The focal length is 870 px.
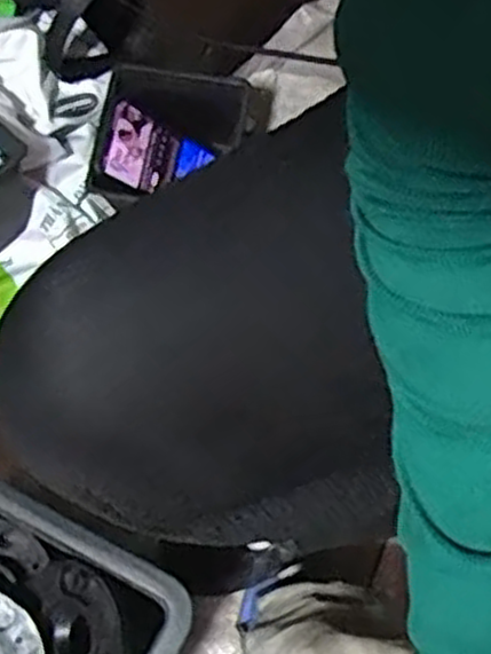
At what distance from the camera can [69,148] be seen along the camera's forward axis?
2.589ft

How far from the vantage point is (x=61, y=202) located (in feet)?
2.607

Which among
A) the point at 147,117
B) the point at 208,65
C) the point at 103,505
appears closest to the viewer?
the point at 103,505

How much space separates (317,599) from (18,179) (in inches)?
16.86

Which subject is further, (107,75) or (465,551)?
(107,75)

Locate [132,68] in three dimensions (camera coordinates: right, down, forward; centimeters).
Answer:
(-10.7, -24.5, 81.4)

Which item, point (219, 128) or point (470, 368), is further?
point (219, 128)

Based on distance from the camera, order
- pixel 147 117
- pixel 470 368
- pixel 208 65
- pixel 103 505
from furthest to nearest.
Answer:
1. pixel 208 65
2. pixel 147 117
3. pixel 103 505
4. pixel 470 368

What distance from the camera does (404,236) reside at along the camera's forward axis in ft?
1.203

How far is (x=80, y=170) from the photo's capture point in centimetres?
80.9

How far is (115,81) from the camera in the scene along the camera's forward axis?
0.799 meters

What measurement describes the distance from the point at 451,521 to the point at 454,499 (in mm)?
10

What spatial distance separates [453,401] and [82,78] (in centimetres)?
54.1

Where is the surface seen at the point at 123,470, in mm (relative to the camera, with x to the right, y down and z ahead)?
(-57, 67, 400)

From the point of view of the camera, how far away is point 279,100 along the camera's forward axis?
36.05 inches

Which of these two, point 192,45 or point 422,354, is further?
point 192,45

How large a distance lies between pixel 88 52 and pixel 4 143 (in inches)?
6.11

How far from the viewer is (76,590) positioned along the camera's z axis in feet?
1.832

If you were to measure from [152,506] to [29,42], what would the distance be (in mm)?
517

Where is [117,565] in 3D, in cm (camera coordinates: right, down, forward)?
(-8.1, 15.1, 54.2)

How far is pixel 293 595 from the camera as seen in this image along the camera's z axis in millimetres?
625

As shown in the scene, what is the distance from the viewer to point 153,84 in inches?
31.67

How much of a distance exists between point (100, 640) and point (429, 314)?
310mm
